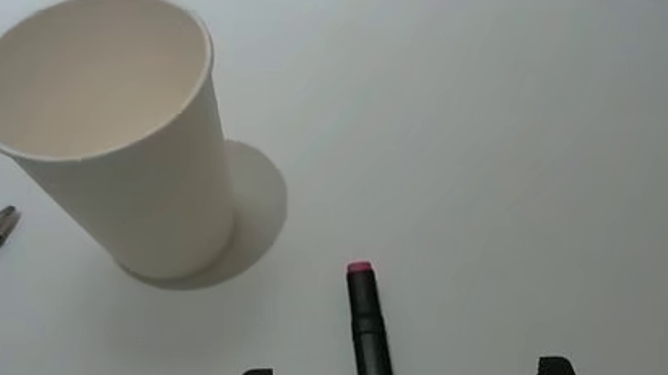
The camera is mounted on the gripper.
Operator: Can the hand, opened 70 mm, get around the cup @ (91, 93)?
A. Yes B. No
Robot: B.
